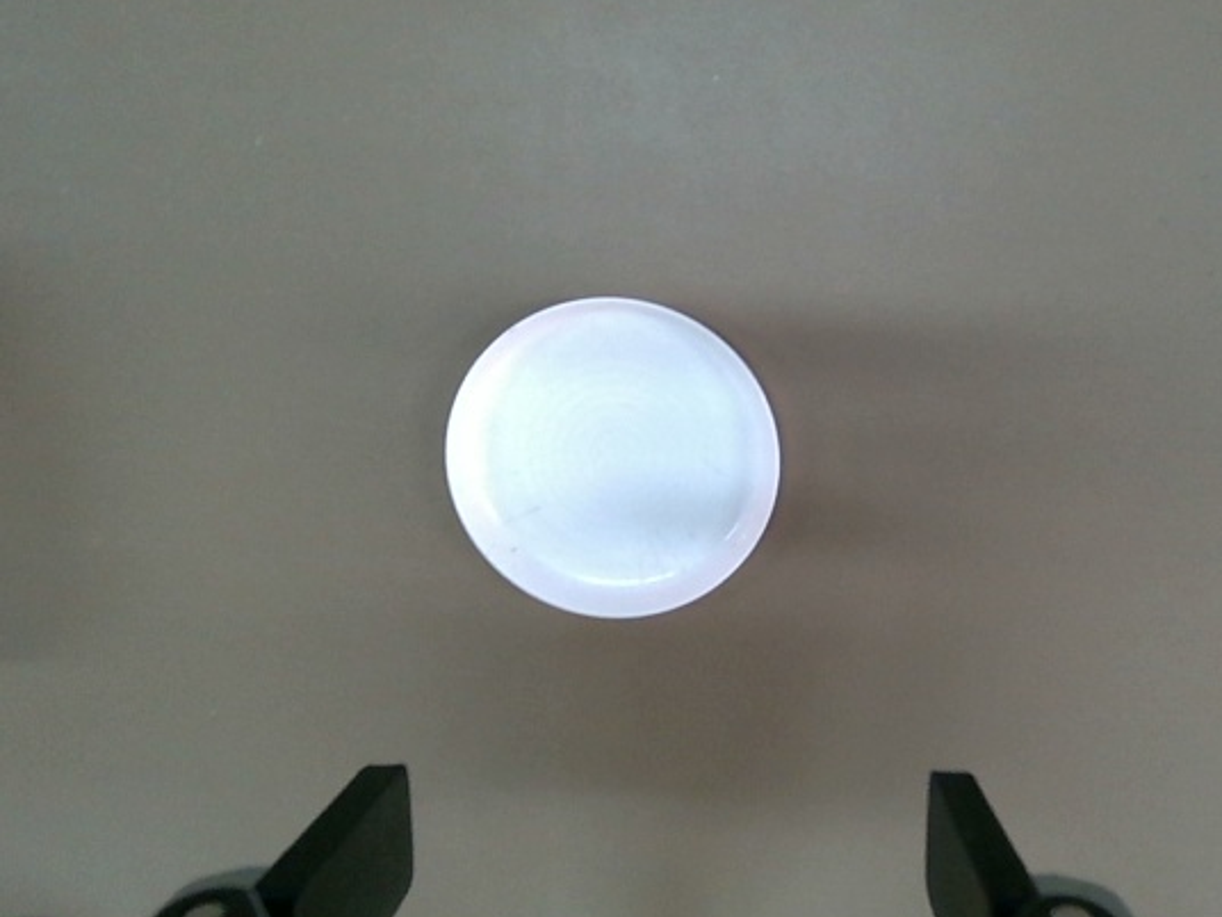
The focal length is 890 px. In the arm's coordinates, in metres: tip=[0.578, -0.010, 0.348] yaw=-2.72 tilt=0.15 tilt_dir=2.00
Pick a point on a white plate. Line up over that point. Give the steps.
White plate: at (609, 434)
Where the gripper would land: (708, 413)
Offset right in the picture ~ -0.056 m
Offset up in the picture ~ -0.012 m
Picture right, in the arm's axes = (cos(yaw), sin(yaw)) = (cos(-2.72), sin(-2.72)) = (-0.912, -0.409)
Picture up, in the arm's axes = (-sin(yaw), cos(yaw)) = (0.409, -0.912)
Move = offset right * picture right + offset up * picture up = -0.056 * (-0.912, -0.409) + (-0.012) * (0.409, -0.912) = (0.046, 0.034) m
New position = tip + move = (0.578, -0.010) + (0.046, 0.034) = (0.624, 0.024) m
Distance to move = sqrt(0.046**2 + 0.034**2) = 0.057 m
Lined up before the move (within 0.02 m)? 0.057 >= 0.02, so no
